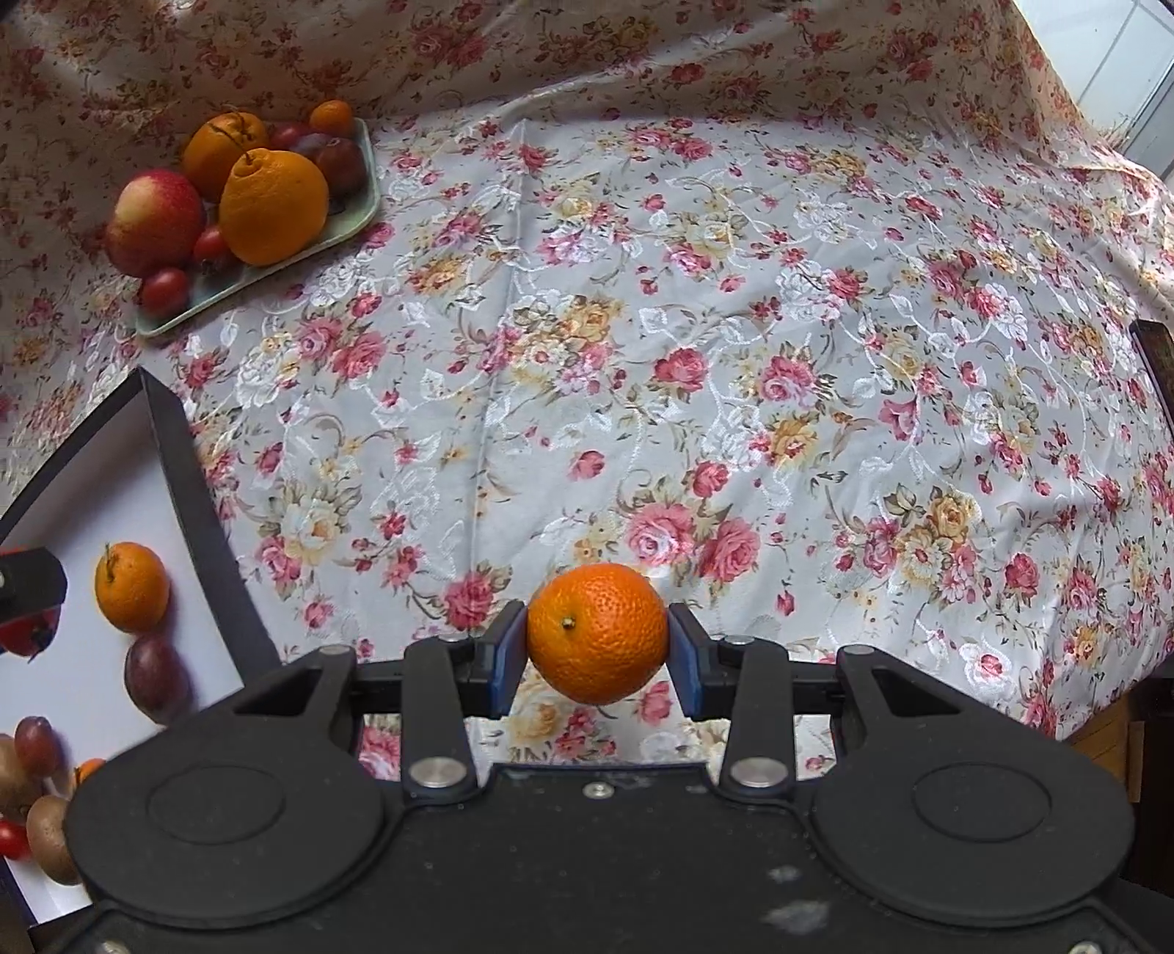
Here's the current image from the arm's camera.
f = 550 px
**In the real world, how wide is the small orange at pixel x=596, y=627? Use mm.**
32 mm

**Which sits closer to the camera, the small orange at pixel x=596, y=627 or the pale green tray at pixel x=210, y=289, in this frame?**
the small orange

**In three-dimensional space, how far apart are the small orange at pixel x=596, y=627 and the pale green tray at pixel x=210, y=289? Use mm.**
320 mm

